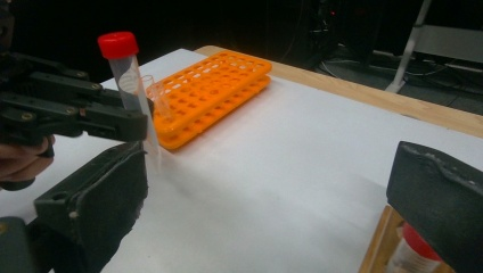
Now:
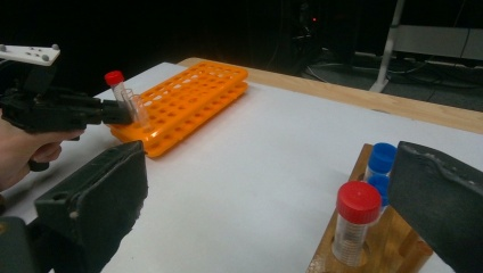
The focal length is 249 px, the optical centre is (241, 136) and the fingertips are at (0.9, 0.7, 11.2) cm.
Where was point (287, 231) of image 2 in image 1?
[314, 241]
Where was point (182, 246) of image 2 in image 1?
[200, 248]
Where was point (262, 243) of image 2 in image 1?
[287, 252]
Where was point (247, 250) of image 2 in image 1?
[271, 259]
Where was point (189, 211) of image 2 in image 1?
[208, 210]
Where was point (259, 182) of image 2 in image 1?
[282, 185]
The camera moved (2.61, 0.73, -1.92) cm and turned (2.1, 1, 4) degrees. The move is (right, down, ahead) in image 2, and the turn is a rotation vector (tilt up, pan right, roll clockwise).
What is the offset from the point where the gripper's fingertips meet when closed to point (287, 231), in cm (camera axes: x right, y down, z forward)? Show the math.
In image 1: (314, 241)
Lens distortion: small
Without the rotation = (314, 241) rotated by (-2.1, -1, -4) degrees = (318, 246)
Shift in x = 318 − 287 = 31 px
Pixels from centre = 318 − 241 = 77 px
Depth = (focal length × move right − pixels from centre × move ahead) / shift = (249 × 2.61 − 77 × (-1.92)) / 31 = (649.89 − (-147.84)) / 31 = 797.73 / 31 = 25.7 cm
Right of the camera = (x − centre x) × depth / focal length = (287 − 241) × 25.7 / 249 = 4.7 cm
Down from the camera = (y − centre y) × depth / focal length = (231 − 136) × 25.7 / 249 = 9.8 cm
Offset = (right, down, depth) − fingertips = (4.7, 9.8, 25.7) − (0.9, 0.7, 11.2) = (3.8, 9.1, 14.5) cm
Between the fingers? no
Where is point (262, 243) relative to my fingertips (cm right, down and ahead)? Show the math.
In image 1: (287, 252)
Lens distortion: small
Without the rotation = (287, 252) rotated by (-2.1, -1, -4) degrees = (292, 259)
Shift in x = 292 − 262 = 30 px
Pixels from centre = 292 − 241 = 51 px
Depth = (focal length × move right − pixels from centre × move ahead) / shift = (249 × 2.61 − 51 × (-1.92)) / 30 = (649.89 − (-97.92)) / 30 = 747.81 / 30 = 24.9 cm
Right of the camera ≈ 2.2 cm
Down from the camera ≈ 10.9 cm
Offset = (right, down, depth) − fingertips = (2.2, 10.9, 24.9) − (0.9, 0.7, 11.2) = (1.3, 10.2, 13.7) cm
Between the fingers? no
